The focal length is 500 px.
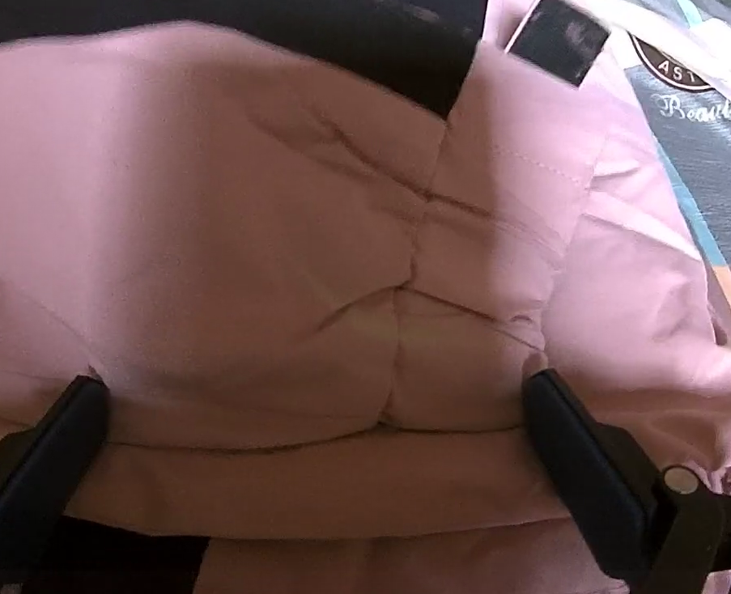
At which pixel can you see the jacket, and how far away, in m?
(163, 235), 0.094 m

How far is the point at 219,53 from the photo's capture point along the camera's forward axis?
0.322 feet

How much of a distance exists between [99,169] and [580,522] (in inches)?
4.78

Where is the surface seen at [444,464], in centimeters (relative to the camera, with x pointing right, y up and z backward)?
(1.8, -3.7, -10.4)

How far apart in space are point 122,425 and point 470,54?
0.384ft

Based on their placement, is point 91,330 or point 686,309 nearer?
point 91,330

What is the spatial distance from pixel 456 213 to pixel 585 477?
0.061 m

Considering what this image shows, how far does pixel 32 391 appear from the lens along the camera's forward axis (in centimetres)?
9.3

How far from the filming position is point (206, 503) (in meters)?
0.095

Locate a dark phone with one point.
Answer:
[559,36]

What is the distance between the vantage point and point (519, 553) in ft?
0.311

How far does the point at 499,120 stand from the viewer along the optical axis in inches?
4.26

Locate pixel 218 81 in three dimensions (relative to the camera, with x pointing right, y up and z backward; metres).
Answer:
(-0.032, 0.046, -0.097)

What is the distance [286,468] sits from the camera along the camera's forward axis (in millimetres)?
101

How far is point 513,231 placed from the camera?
10.8cm

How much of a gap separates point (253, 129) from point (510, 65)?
65mm

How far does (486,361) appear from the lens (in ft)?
0.348
